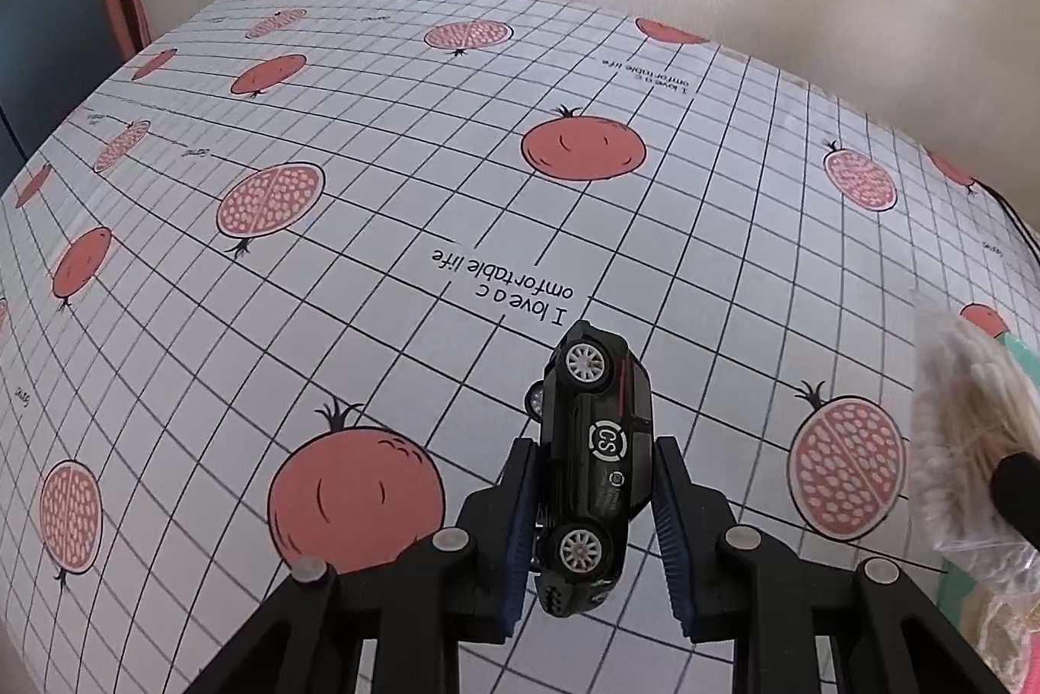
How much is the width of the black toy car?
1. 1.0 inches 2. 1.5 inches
1. 1.0 inches
